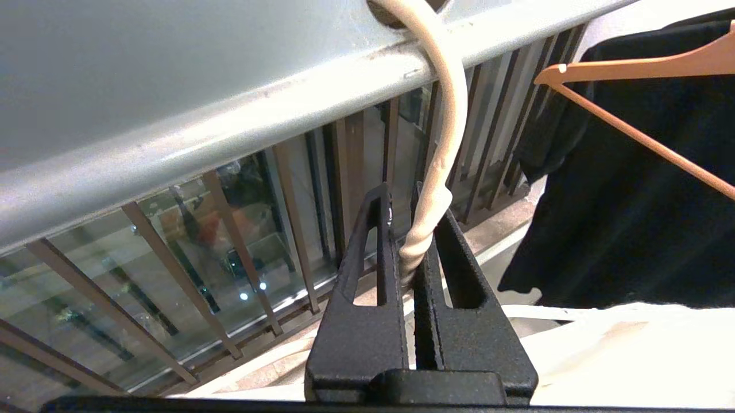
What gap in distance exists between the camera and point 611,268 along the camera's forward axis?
0.73m

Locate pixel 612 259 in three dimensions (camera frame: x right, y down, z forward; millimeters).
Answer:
(473, 93, 720)

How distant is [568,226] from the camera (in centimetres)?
78.0

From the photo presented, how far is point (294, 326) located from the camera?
3.713 feet

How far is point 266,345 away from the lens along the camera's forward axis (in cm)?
110.9

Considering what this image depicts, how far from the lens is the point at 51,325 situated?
661 millimetres

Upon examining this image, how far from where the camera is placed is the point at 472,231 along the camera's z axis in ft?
4.56

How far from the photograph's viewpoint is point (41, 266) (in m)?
0.58

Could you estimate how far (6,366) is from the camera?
25.95 inches

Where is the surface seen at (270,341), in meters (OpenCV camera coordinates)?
(-0.294, 0.388, 1.111)

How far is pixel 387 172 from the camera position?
92.2cm
